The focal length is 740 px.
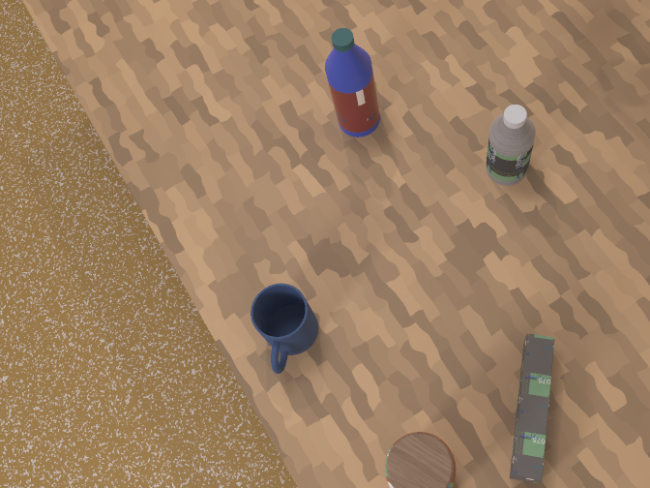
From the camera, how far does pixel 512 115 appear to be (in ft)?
3.224

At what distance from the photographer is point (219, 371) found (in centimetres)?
191.8

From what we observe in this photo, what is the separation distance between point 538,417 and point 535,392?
0.032 meters

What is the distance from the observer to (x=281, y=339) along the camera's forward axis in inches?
38.72

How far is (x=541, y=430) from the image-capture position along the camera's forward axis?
0.930 metres

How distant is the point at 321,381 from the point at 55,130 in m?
1.566

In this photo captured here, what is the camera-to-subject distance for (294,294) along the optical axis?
103.7 centimetres

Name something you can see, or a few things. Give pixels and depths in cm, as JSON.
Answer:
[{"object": "box", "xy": [532, 409], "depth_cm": 94.1}, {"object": "bottle", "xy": [510, 146], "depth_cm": 101.0}, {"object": "mug", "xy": [281, 320], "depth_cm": 108.3}]

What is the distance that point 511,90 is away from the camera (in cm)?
117.1

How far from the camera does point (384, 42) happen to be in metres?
1.241

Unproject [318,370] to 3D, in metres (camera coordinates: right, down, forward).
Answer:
(-0.009, 0.178, 1.051)

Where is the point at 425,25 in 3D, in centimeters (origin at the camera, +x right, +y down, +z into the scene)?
(16.8, -36.7, 124.2)

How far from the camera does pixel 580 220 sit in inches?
42.25
